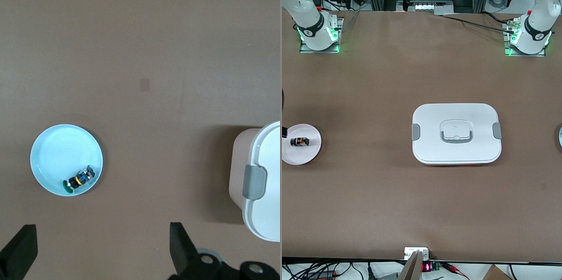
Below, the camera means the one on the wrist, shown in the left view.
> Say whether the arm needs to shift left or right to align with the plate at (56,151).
Left
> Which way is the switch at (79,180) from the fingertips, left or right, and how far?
Left 86mm
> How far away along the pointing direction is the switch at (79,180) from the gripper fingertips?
377mm
